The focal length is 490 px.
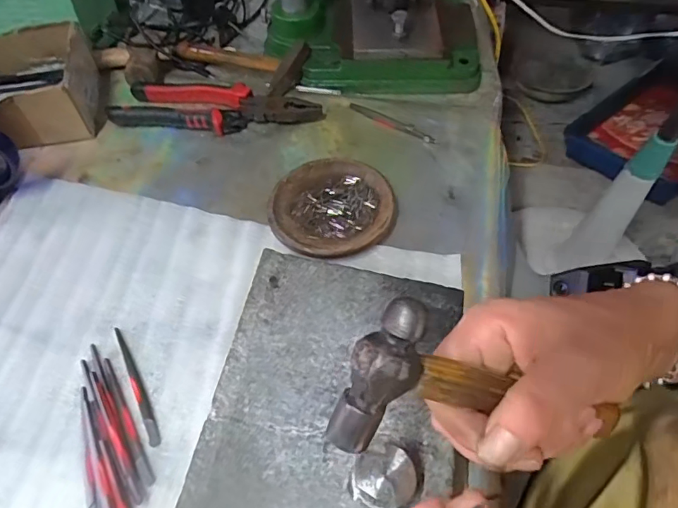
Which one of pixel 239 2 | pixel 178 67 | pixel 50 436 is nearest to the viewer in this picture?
pixel 50 436

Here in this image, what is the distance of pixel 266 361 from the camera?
0.32 metres

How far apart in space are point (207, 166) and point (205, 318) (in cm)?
18.0

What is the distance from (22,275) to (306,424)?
0.30 m

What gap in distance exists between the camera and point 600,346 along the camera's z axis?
0.20 metres

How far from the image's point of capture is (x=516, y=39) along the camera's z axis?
130.0cm

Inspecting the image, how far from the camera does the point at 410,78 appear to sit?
57.7 cm

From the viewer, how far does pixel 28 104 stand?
0.49 metres

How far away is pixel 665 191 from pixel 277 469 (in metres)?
1.16

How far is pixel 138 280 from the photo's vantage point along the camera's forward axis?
0.43 meters

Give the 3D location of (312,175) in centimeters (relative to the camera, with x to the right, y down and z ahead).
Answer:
(-2.6, -7.7, 48.3)

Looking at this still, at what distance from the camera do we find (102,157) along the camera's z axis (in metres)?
0.52

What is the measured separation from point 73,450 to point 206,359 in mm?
107

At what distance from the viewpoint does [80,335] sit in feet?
1.30

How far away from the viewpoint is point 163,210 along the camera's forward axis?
469 mm

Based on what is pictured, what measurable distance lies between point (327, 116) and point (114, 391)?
34.3cm

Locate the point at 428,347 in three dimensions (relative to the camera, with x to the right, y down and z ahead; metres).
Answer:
(0.060, 0.063, 0.329)

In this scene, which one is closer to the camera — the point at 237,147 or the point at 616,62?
the point at 237,147

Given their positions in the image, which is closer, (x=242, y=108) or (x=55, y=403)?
(x=55, y=403)

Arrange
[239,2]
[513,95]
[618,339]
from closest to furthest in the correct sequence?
[618,339]
[239,2]
[513,95]

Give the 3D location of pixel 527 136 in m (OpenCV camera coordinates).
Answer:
(0.497, -0.312, 1.298)

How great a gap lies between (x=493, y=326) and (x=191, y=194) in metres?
0.35

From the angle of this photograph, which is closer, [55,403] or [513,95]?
[55,403]
